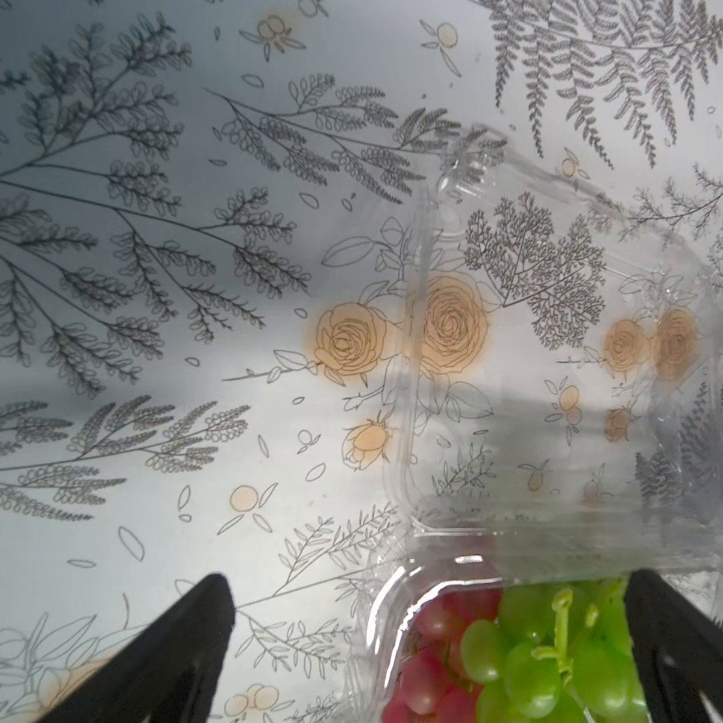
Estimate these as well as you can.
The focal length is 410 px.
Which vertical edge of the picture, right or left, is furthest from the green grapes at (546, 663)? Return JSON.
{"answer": "left"}
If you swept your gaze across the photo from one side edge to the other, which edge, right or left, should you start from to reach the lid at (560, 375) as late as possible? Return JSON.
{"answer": "left"}
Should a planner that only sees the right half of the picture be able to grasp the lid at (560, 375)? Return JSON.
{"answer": "yes"}
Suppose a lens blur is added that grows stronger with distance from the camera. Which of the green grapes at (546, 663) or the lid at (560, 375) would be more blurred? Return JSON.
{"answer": "the lid"}
